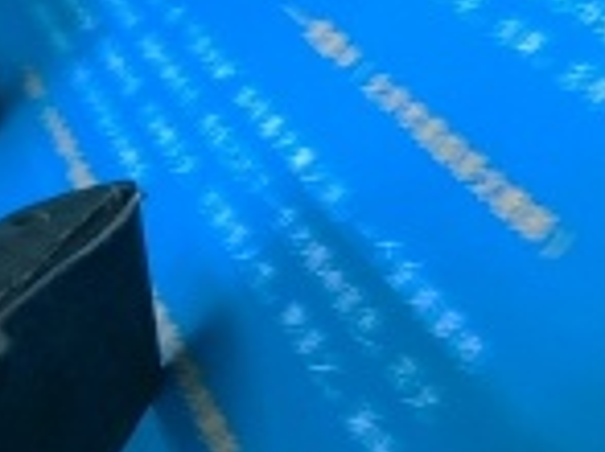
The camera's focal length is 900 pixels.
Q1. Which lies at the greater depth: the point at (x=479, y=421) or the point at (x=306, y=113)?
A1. the point at (x=306, y=113)

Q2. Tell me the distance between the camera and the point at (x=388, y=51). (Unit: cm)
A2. approximately 10.5 cm

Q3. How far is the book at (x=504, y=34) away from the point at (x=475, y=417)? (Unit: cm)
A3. approximately 4.2 cm

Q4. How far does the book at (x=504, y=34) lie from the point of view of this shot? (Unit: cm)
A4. approximately 9.4 cm

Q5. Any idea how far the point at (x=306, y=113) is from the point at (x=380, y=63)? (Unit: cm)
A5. approximately 1.1 cm

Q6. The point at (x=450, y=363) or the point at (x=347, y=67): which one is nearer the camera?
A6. the point at (x=450, y=363)

